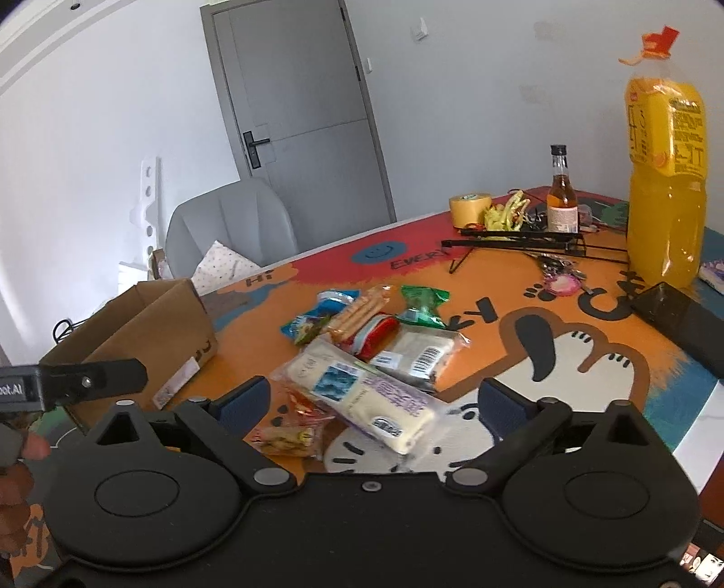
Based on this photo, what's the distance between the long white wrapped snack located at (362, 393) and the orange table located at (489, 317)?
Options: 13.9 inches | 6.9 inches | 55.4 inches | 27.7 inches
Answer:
6.9 inches
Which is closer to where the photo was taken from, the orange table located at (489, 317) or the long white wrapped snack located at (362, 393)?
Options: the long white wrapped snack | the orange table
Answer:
the long white wrapped snack
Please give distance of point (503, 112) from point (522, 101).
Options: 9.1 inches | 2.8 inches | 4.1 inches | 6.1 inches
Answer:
4.1 inches
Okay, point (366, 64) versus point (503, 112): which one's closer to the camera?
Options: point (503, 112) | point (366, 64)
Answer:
point (503, 112)
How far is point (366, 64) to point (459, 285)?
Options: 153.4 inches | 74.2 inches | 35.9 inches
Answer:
74.2 inches
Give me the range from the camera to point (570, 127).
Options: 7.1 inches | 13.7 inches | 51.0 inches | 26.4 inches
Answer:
26.4 inches
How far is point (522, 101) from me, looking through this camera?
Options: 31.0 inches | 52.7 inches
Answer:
31.0 inches
